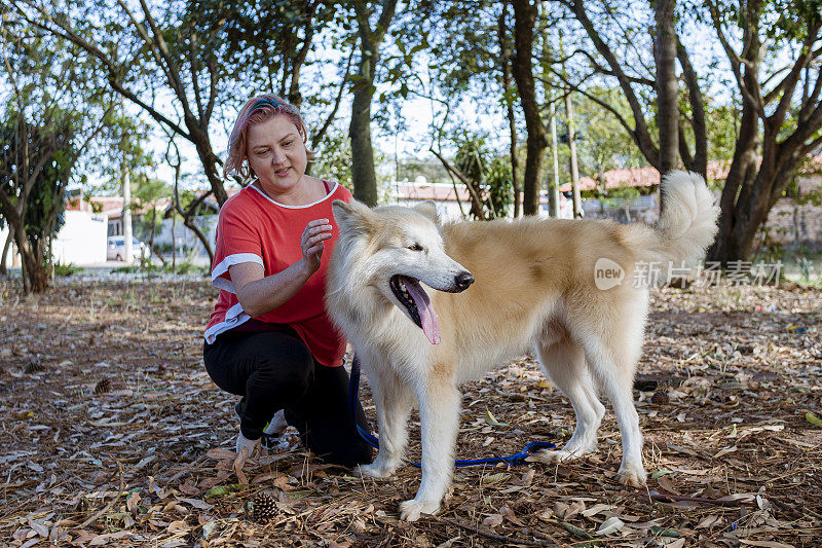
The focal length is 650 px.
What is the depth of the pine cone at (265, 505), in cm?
266.6
